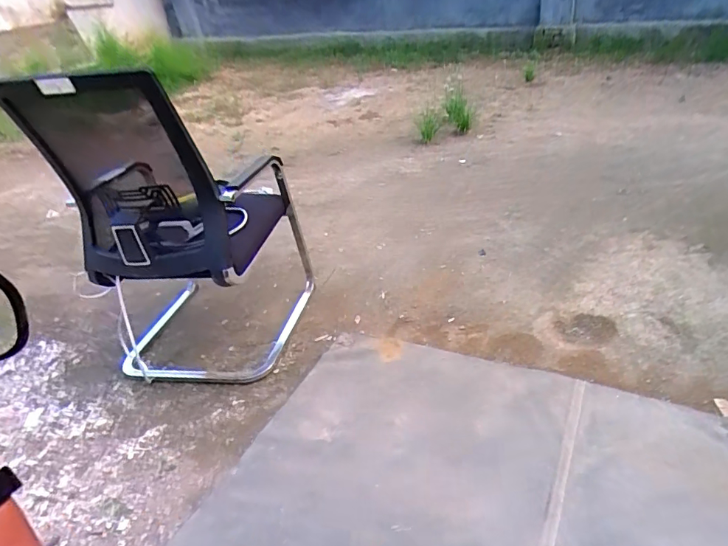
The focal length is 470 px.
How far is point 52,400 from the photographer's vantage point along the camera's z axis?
5.446 ft

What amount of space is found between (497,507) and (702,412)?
62.1cm

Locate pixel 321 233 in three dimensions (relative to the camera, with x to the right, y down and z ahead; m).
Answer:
(-0.205, -0.200, 2.398)

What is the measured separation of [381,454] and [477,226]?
1.179 m

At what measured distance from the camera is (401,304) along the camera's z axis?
1.765 m

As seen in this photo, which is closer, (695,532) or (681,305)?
(695,532)

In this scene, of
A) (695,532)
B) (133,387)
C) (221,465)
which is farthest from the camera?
(133,387)

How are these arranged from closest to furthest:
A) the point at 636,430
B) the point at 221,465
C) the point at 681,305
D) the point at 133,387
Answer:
the point at 636,430
the point at 221,465
the point at 681,305
the point at 133,387

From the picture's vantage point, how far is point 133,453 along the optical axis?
1.424 meters

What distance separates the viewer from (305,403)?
146.3 centimetres

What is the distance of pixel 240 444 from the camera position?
141.4 centimetres

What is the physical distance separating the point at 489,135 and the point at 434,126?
1.118ft

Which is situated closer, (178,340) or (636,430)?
(636,430)

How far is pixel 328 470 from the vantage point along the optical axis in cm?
123.6

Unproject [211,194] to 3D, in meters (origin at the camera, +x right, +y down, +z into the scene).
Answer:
(-0.456, -0.238, 1.467)

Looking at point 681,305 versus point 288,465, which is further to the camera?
point 681,305

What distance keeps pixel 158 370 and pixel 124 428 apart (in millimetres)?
210

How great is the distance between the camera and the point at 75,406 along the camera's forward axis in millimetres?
1609

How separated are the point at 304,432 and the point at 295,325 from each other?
47.6cm

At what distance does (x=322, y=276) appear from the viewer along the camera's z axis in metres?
2.141

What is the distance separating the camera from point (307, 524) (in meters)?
1.100

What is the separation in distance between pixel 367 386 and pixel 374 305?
391 mm

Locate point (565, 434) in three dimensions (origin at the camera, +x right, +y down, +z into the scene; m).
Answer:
(0.534, 0.427, 1.195)
